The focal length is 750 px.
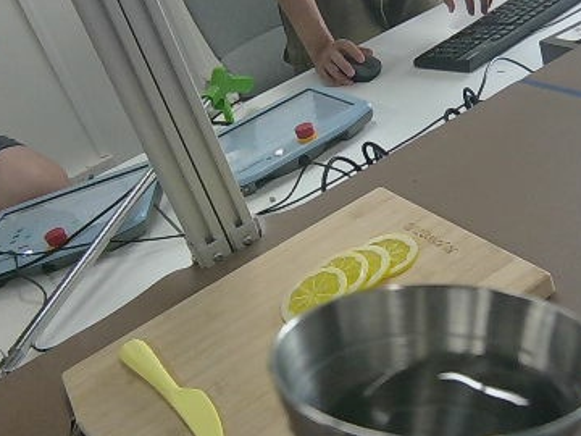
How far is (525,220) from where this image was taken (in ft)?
2.043

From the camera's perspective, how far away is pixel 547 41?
1.043 m

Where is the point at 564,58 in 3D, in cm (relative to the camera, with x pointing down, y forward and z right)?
(-19.3, 87.7, 33.1)

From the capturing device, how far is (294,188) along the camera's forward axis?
3.486 ft

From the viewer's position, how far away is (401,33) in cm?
152.6

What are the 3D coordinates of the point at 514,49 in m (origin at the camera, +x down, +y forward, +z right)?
(-0.285, 1.229, 0.376)

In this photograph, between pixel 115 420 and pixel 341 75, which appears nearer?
pixel 115 420

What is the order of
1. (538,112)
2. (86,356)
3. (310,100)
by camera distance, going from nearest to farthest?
(86,356)
(538,112)
(310,100)

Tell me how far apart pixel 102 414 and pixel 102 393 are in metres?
0.025

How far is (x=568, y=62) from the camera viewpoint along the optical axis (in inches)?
33.89

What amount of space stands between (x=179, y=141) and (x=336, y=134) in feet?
1.544

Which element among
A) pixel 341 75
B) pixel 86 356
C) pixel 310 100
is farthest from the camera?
pixel 341 75

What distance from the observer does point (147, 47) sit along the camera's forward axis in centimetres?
64.5

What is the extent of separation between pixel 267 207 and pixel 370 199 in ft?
1.130

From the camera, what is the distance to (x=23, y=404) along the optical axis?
65.6 centimetres

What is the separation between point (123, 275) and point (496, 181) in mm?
528

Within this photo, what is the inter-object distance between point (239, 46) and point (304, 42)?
903 mm

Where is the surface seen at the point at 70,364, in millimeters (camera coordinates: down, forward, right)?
(127, 684, -191)

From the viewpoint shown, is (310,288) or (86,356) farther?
(86,356)

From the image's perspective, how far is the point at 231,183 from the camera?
0.717 metres

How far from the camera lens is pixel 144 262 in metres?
1.019

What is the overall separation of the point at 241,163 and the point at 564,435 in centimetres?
94.6

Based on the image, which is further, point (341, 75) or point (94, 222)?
point (341, 75)
